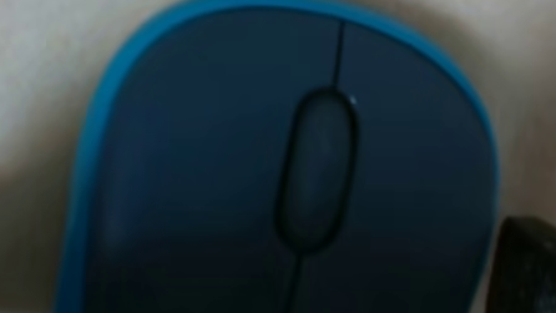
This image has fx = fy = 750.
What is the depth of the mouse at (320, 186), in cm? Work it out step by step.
Physical size ≈ 5.8 cm
Opposite edges: (71, 186), (498, 186)
Size in pixels = 498 - 71 = 427 px
Distance from the camera = focal length * physical size / size in pixels = 750 * 5.8 / 427 = 10.2 cm
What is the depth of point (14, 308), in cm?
13.3
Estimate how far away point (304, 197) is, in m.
0.096
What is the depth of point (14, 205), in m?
0.127
